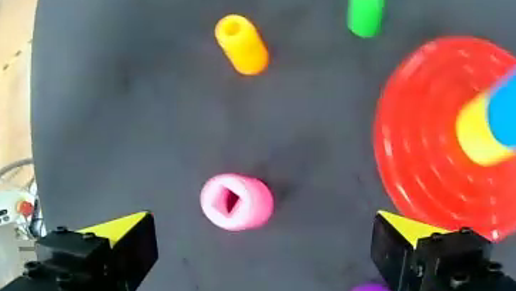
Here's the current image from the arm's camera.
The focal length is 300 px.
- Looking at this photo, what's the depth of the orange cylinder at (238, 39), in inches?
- approximately 8.7 inches
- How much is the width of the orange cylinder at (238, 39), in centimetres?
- approximately 3.1 centimetres
